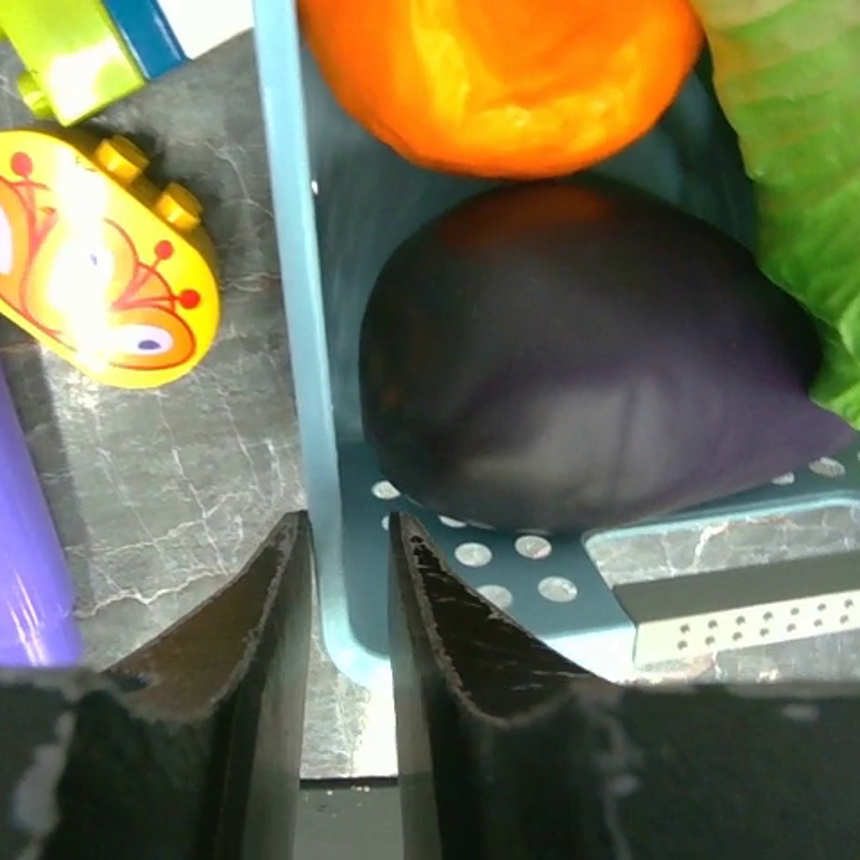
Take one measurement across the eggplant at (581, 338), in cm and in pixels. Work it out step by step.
Physical size: about 7.4 cm
Endpoints: (538, 182), (633, 520)
Size in the image = sqrt((633 - 538)^2 + (520 - 182)^2) = 351 px
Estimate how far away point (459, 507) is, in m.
0.166
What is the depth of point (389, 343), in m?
0.164
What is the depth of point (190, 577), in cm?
23.8
